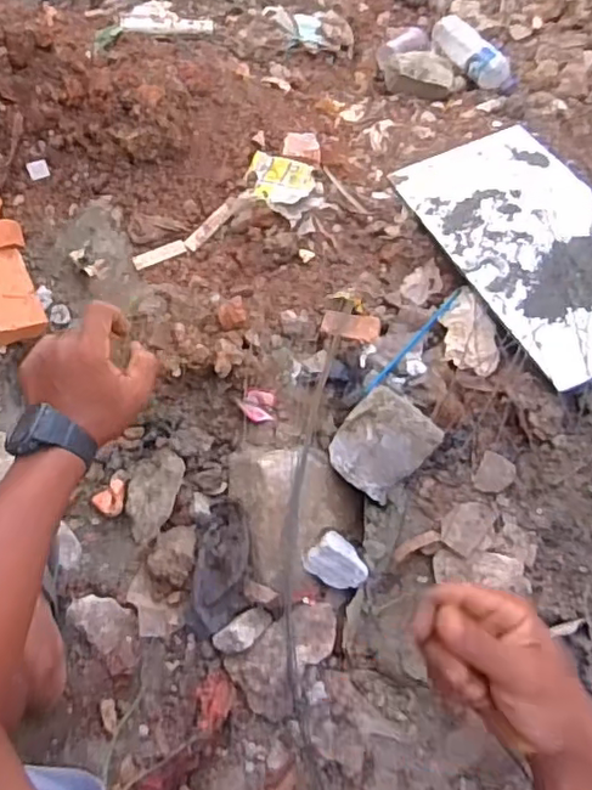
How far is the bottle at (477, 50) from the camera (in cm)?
141.7
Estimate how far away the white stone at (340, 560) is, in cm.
91.5
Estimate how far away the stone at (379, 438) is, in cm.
91.8
